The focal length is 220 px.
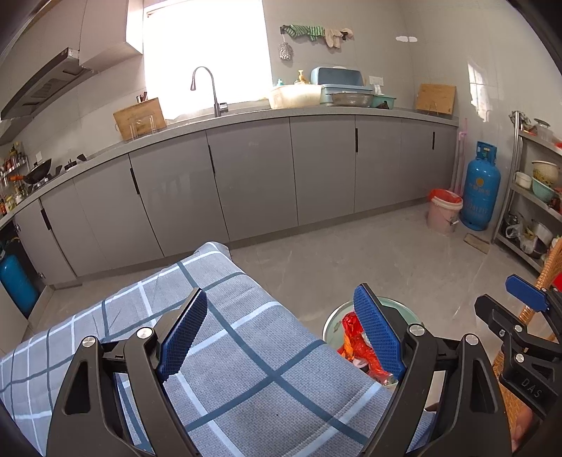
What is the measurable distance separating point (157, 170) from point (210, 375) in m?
1.014

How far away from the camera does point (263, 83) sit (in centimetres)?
133.5

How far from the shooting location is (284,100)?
0.992 metres

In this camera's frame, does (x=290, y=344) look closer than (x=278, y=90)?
Yes

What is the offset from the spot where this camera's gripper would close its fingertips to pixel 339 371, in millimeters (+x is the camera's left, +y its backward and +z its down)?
(-77, -92, 142)

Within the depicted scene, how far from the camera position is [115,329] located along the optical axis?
11.13 inches

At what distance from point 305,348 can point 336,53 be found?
198.2cm

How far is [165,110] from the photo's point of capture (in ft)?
4.062

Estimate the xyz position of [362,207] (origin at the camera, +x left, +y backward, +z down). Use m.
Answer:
(-0.578, -1.408, -0.156)

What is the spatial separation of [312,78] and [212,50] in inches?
30.31

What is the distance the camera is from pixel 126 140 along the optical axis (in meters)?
1.145

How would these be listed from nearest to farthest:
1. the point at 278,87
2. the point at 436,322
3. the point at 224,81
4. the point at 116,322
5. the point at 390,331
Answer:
the point at 390,331 → the point at 116,322 → the point at 436,322 → the point at 278,87 → the point at 224,81

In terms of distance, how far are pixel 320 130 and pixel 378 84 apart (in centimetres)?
115.0

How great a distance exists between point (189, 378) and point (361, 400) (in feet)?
0.730

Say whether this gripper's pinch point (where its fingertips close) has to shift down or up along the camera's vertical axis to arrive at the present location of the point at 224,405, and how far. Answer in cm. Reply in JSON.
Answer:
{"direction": "down", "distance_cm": 17.8}

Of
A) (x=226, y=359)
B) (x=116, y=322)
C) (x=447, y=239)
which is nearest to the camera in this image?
(x=226, y=359)

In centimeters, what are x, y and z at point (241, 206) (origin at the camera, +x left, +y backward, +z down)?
(20.1, -117.5, -13.4)

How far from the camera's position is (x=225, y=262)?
1.463 feet

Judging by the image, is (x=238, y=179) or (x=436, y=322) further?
(x=238, y=179)

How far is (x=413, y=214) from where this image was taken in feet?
4.830

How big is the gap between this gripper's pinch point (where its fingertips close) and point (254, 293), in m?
0.247

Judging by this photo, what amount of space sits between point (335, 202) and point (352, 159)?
29.3cm

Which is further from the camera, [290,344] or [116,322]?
[116,322]

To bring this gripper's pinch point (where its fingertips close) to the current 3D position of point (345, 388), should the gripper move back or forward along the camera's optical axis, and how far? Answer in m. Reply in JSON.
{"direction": "forward", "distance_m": 0.069}

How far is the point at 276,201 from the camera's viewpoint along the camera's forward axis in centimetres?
121.7

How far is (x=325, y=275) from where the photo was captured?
106.9 centimetres

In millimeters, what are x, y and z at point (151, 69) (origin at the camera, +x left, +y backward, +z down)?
(921, -1041, -1167)
